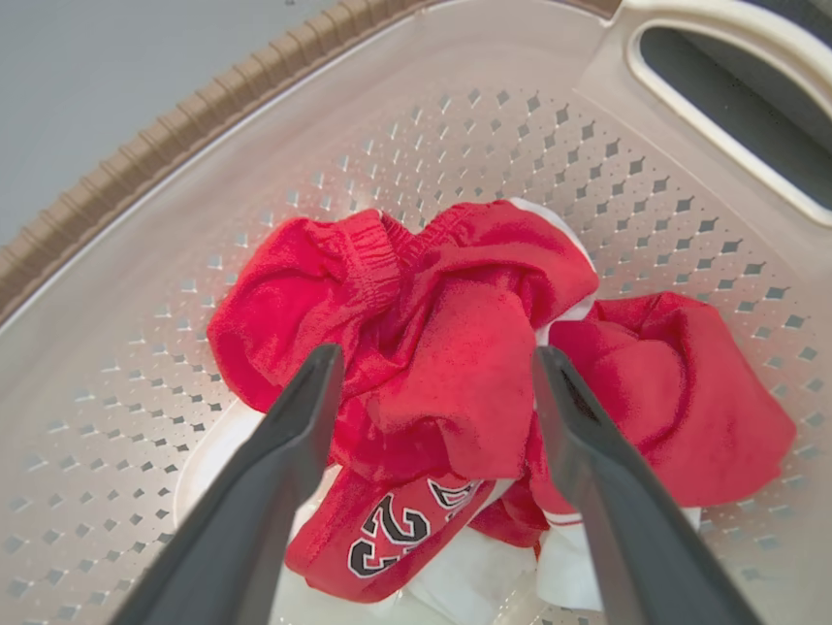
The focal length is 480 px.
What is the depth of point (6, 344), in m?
0.119
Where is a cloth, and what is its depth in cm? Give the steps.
Pixel: (434, 302)
Endpoints: (213, 317), (527, 439)
Size in pixels = √((527 − 213)² + (439 − 317)²) = 337 px
Actual size ≈ 12.4 cm
Depth = focal length × actual size ÷ size in pixels = 480 × 12.4 ÷ 337 = 17.7 cm
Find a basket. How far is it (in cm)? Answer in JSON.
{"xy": [42, 428], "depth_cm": 13.9}
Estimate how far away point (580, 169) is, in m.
0.217
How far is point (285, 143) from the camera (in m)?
0.154
